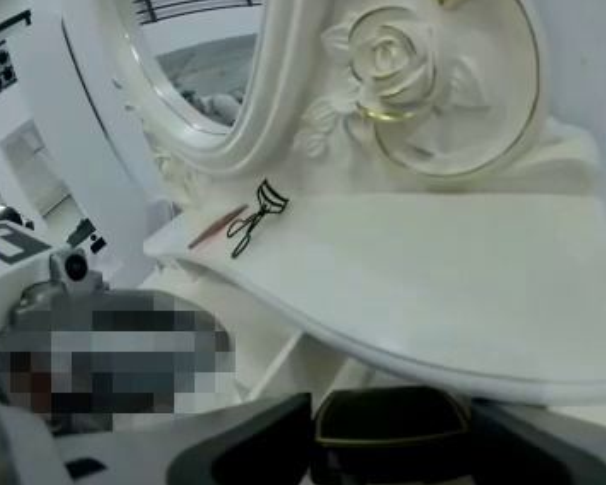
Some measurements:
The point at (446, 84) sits 12.3 cm from the camera.
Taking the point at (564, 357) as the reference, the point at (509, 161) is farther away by 7.0 cm.
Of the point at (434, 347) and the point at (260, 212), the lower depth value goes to the point at (434, 347).
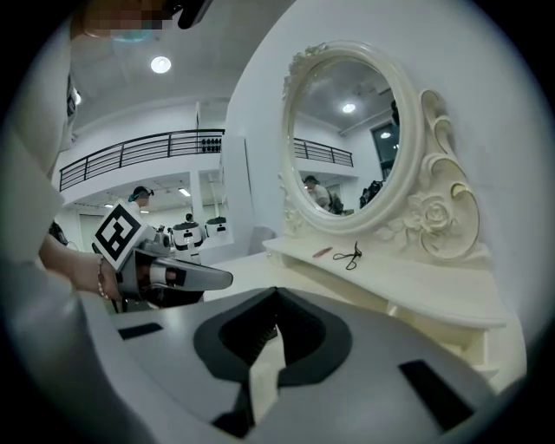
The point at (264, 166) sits 90.7 cm from the camera.
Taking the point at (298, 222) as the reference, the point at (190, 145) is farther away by 226.8 cm.
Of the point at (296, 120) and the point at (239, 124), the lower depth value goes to the point at (296, 120).
